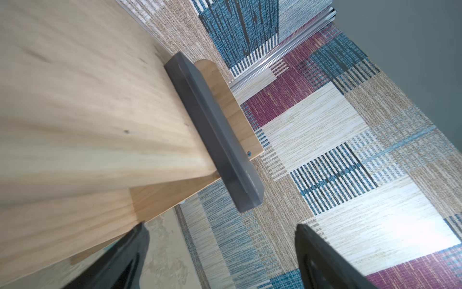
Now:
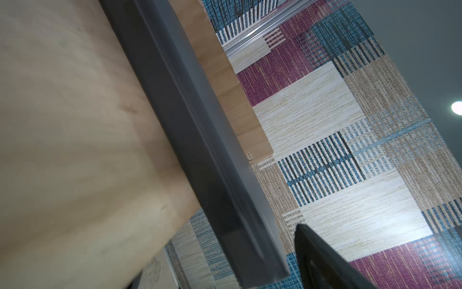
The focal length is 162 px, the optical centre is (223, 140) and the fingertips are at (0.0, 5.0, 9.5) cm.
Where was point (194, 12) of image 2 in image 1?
[212, 68]
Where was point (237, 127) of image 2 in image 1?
[239, 135]
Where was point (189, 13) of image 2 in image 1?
[209, 69]
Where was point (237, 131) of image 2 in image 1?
[240, 138]
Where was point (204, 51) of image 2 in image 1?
[218, 91]
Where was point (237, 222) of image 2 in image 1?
[236, 178]
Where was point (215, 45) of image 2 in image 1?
[224, 87]
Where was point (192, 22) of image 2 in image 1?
[211, 75]
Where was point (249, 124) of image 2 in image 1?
[247, 133]
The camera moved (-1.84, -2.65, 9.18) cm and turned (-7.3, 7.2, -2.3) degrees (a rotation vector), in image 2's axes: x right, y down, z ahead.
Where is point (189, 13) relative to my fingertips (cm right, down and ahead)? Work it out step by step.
Same point in image 1: (209, 69)
Lens distortion: small
Without the rotation = (209, 69) rotated by (7.3, -7.2, 2.3) degrees = (190, 40)
Parallax in y = 40 - 13 = 27 px
Pixels from centre = 40 - 140 = -100 px
Depth = (focal length * move down - pixels from centre * move ahead) / parallax = (162 * (-2.65) - (-100) * 9.18) / 27 = (-429.3 - (-918)) / 27 = 488.7 / 27 = 18.1 cm
Right of the camera ≈ -3.8 cm
Down from the camera ≈ -13.4 cm
From the fingertips = (right, down, depth) - fingertips = (-3.8, -13.4, 18.1) - (0.0, 5.0, 9.5) = (-3.8, -18.4, 8.6) cm
Would the fingertips close on that exact spot? no
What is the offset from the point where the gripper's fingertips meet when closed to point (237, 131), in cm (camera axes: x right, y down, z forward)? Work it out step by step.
Same point in image 1: (240, 138)
Lens distortion: small
Without the rotation = (240, 138) rotated by (7.3, -7.2, 2.3) degrees = (220, 118)
Parallax in x = 220 - 237 = -17 px
Pixels from centre = 220 - 223 = -3 px
Depth = (focal length * move right - pixels from centre * move ahead) / parallax = (162 * (-1.84) - (-3) * 9.18) / (-17) = (-298.08 - (-27.54)) / (-17) = -270.54 / (-17) = 15.9 cm
Right of the camera = (x - centre x) * depth / focal length = (237 - 223) * 15.9 / 162 = 1.4 cm
Down from the camera = (y - centre y) * depth / focal length = (131 - 140) * 15.9 / 162 = -0.9 cm
From the fingertips = (right, down, depth) - fingertips = (1.4, -0.9, 15.9) - (0.0, 5.0, 9.5) = (1.4, -5.9, 6.4) cm
Would the fingertips close on that exact spot? no
